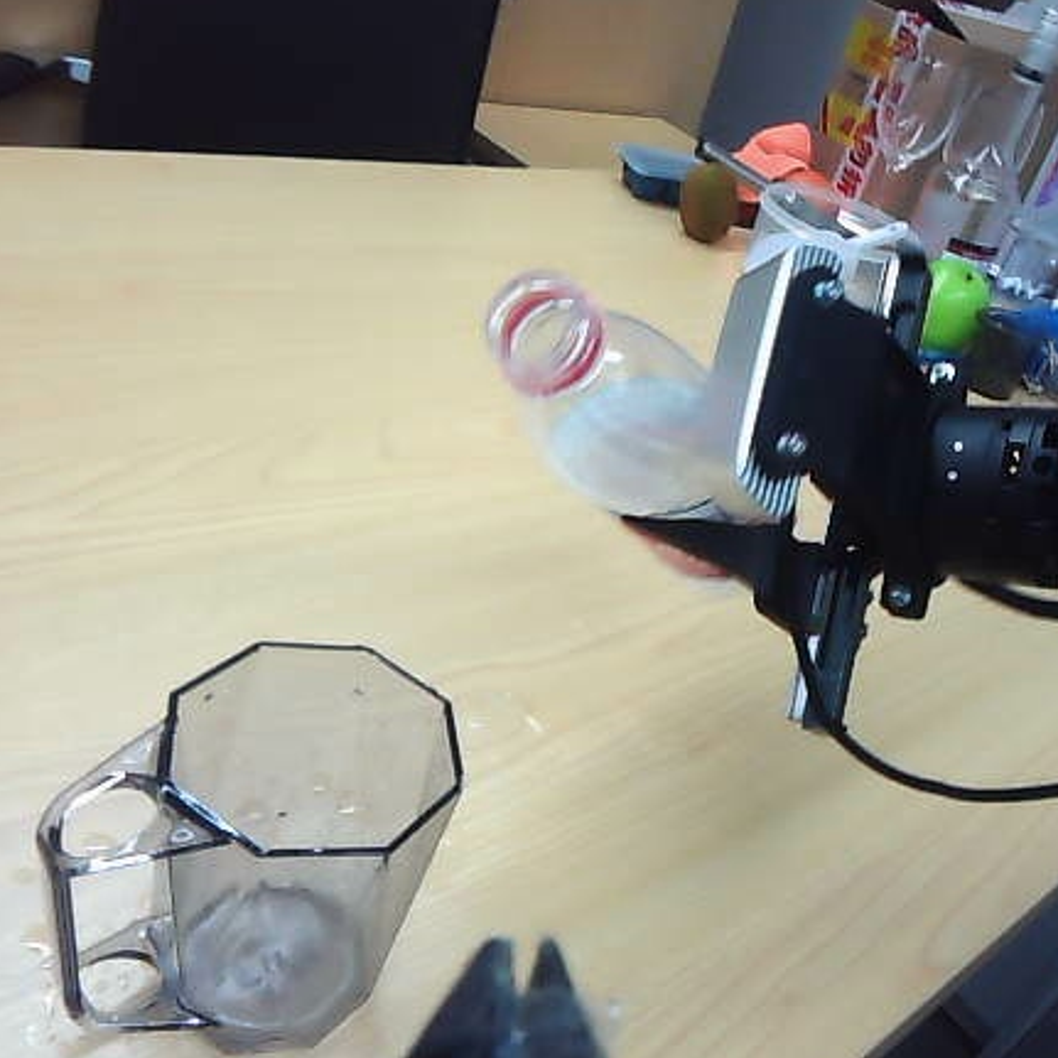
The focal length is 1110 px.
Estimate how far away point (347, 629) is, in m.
0.508
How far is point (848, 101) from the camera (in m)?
1.250
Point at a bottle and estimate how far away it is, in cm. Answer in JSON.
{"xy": [970, 192], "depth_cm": 108.7}
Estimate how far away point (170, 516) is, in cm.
53.6
